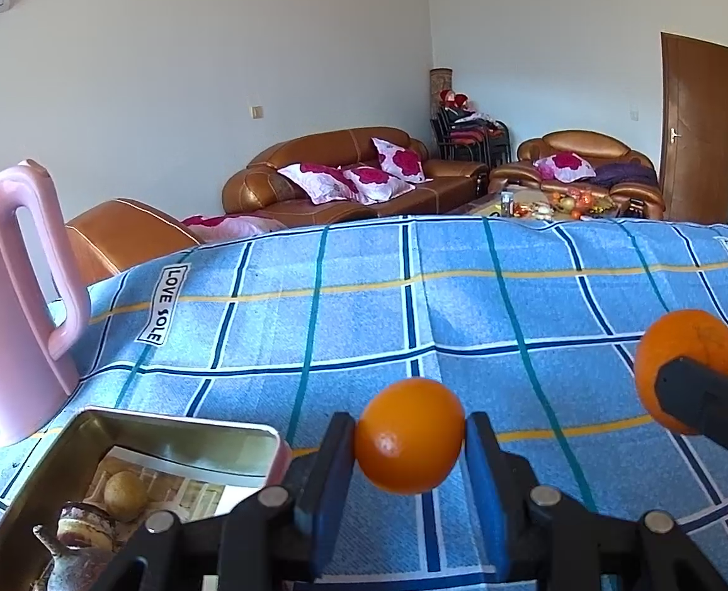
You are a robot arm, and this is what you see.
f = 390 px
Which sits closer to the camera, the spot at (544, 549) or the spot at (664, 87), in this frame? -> The spot at (544, 549).
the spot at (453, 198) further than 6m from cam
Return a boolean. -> False
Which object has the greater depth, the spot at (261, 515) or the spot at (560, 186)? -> My answer is the spot at (560, 186).
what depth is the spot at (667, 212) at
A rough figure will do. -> That's 3.0m.
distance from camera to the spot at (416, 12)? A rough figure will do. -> The depth is 3.5m.
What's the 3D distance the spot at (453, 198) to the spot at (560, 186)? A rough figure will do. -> Just about 0.9m.
